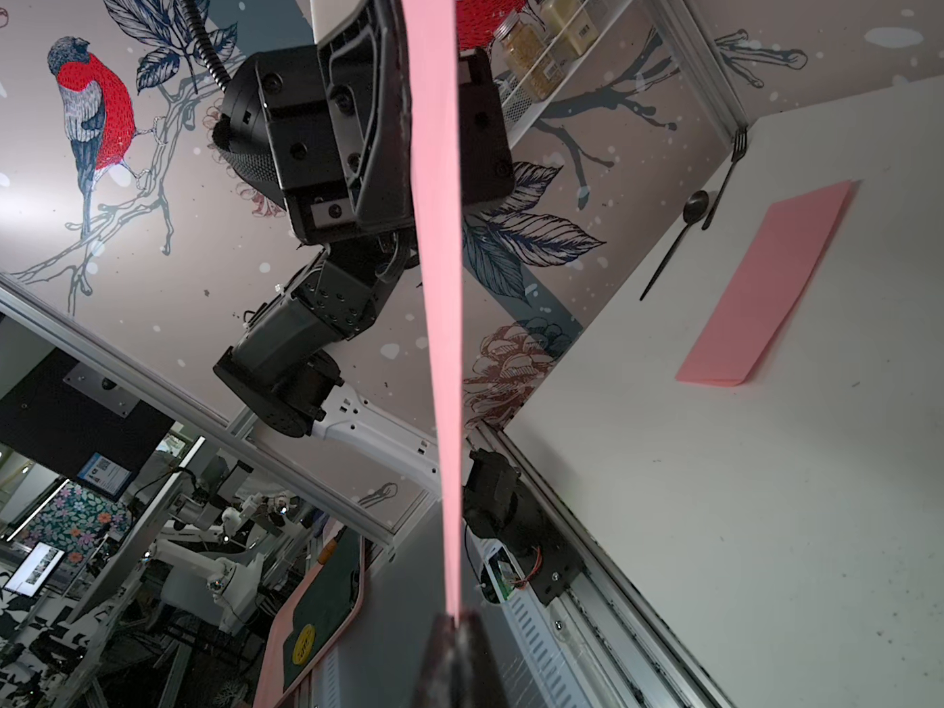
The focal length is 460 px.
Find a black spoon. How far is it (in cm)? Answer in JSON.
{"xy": [694, 207], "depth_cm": 78.2}
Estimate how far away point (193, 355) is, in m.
0.77
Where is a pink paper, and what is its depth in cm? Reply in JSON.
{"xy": [798, 224], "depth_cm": 61.0}
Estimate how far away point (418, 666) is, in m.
0.66
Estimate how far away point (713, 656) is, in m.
0.40
